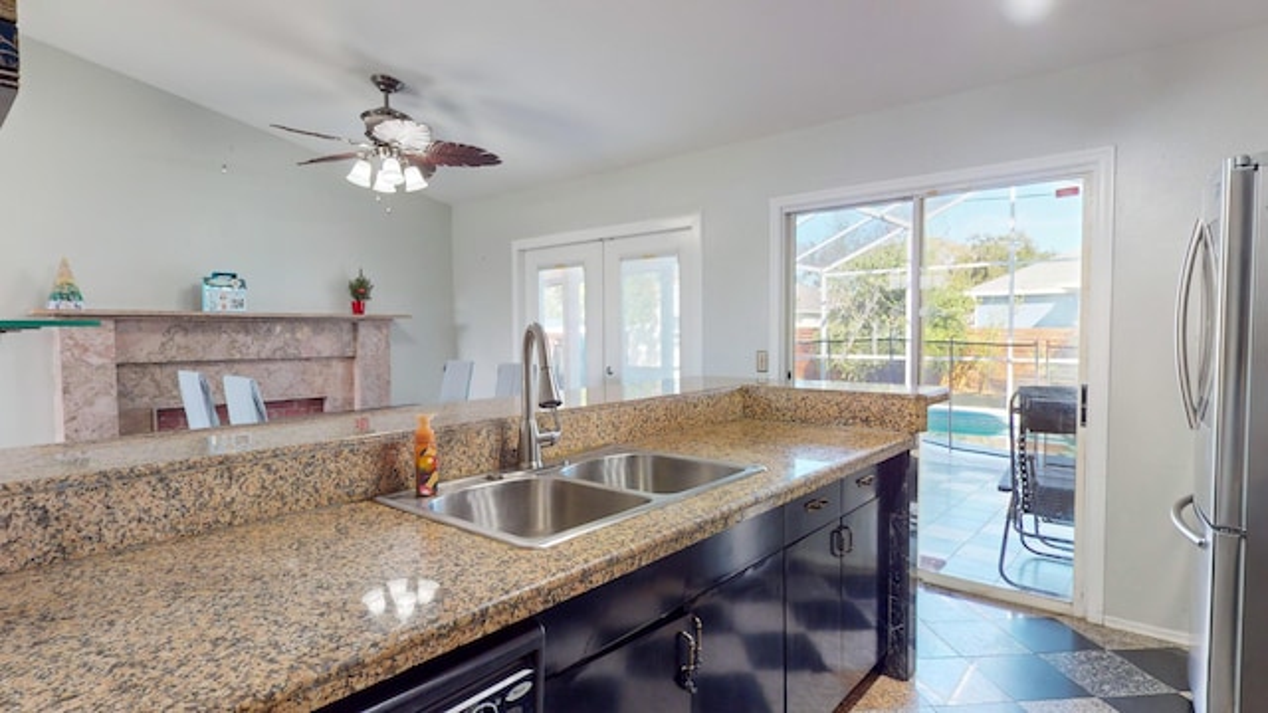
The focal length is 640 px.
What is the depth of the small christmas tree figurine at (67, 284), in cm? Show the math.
Edges: (65, 257), (65, 310)
True size ≈ 30.2 cm
Apparent size = 310 - 257 = 53 px
Distance = focal length · true size / apparent size = 640 · 30.2 / 53 = 364.7 cm
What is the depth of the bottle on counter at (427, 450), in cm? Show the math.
Edges: (426, 414), (426, 497)
True size ≈ 17.6 cm
Apparent size = 497 - 414 = 83 px
Distance = focal length · true size / apparent size = 640 · 17.6 / 83 = 135.7 cm
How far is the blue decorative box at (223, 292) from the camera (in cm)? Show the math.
Edges: (200, 292), (247, 292)
True size ≈ 31.2 cm
Apparent size = 247 - 200 = 47 px
Distance = focal length · true size / apparent size = 640 · 31.2 / 47 = 424.9 cm
